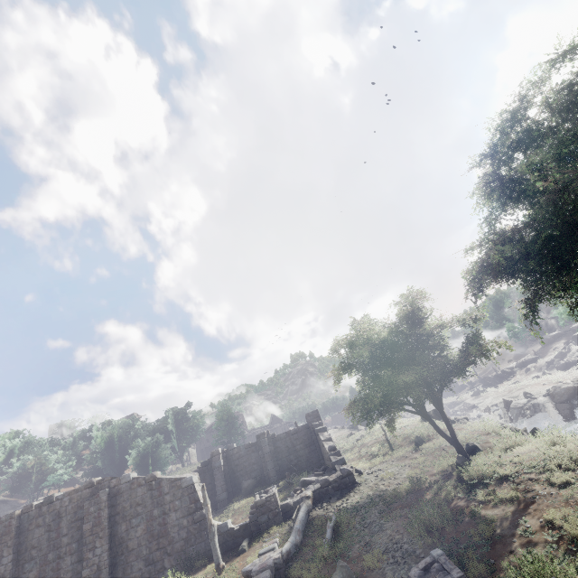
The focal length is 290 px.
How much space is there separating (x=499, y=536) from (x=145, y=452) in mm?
47556

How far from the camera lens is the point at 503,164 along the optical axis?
36.0 ft

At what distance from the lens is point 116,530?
16312 millimetres

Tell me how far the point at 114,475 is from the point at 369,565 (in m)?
55.9

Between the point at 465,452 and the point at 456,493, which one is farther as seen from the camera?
the point at 465,452

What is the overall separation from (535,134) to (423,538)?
14079 millimetres

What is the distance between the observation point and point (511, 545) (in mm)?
8117

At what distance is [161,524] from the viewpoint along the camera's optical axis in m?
16.4

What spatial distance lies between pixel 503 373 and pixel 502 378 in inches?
220

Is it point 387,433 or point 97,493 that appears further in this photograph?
point 387,433

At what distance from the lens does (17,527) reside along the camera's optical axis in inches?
646

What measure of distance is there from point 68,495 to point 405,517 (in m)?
18.9

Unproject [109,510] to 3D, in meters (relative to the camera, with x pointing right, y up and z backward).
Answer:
(-10.34, -12.79, -16.67)

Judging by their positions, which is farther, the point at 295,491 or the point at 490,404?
the point at 490,404

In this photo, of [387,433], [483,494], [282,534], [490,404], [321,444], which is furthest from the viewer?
[490,404]

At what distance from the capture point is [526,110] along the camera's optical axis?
33.2ft

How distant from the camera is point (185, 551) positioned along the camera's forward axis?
15781 mm

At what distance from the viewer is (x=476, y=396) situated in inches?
2527

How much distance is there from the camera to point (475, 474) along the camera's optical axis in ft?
40.8

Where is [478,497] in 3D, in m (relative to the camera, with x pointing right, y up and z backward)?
(7.13, -7.84, -10.89)

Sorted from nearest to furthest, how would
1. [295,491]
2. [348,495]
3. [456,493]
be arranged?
[456,493], [348,495], [295,491]

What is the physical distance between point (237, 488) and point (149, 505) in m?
10.0

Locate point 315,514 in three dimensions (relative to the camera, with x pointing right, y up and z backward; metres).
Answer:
(1.41, -11.92, -15.29)
